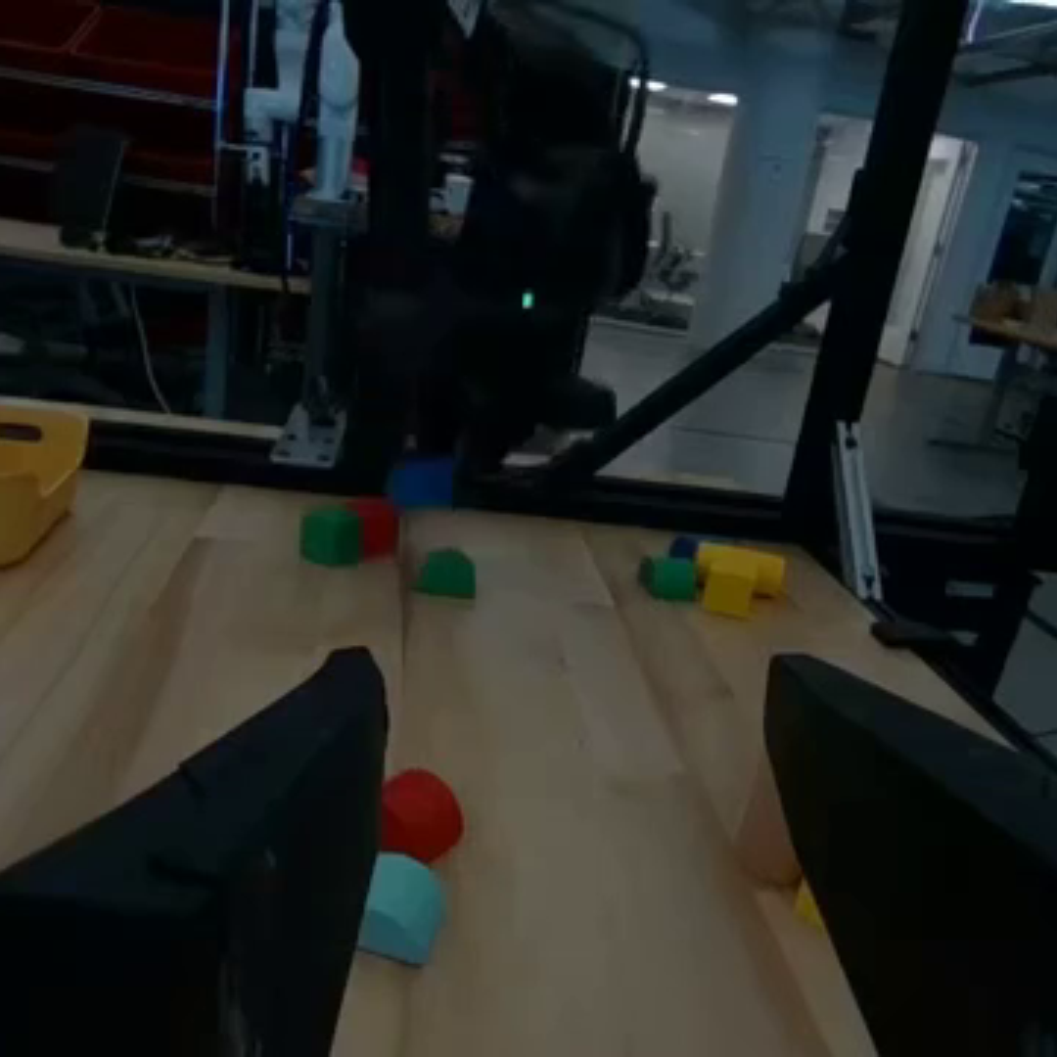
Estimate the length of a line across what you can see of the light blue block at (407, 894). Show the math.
True span ≈ 3.2 cm
Edge pixels: (392, 957), (416, 860)
Apparent span = √((416 − 392)² + (957 − 860)²) = 100 px
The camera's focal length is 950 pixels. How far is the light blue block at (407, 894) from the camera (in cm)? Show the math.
Distance from the camera = focal length × true span ÷ apparent span = 950 × 3.2 ÷ 100 = 30.4 cm
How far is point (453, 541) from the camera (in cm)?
69.1
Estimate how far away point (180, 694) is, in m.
0.45
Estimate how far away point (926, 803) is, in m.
0.07
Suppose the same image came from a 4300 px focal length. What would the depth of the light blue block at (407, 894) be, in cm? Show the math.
Distance from the camera = focal length × true span ÷ apparent span = 4300 × 3.2 ÷ 100 = 137.6 cm
